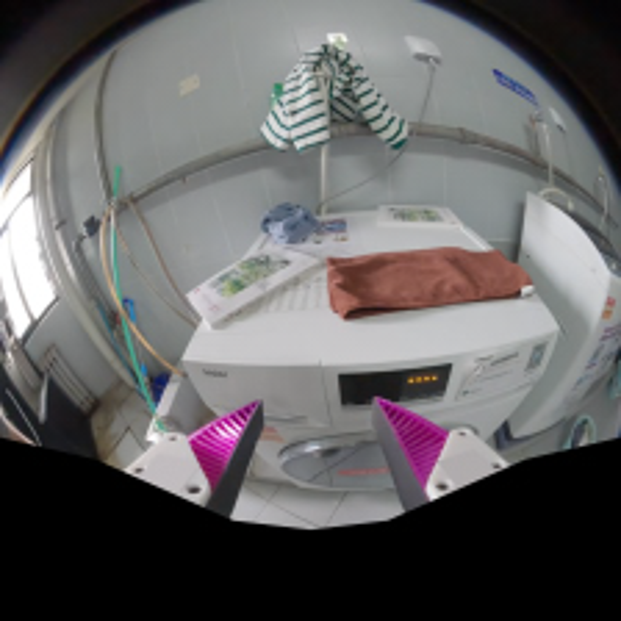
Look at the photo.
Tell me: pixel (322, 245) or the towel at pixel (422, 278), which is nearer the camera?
It looks like the towel at pixel (422, 278) is nearer.

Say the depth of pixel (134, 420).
I'd say 120.8 centimeters.

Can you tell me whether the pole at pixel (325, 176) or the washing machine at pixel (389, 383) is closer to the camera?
It looks like the washing machine is nearer.

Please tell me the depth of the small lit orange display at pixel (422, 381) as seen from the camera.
I'd estimate 26.6 centimeters.

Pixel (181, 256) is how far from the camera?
It's roughly 89.9 centimeters from the lens.

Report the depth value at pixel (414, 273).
36.5 centimeters.

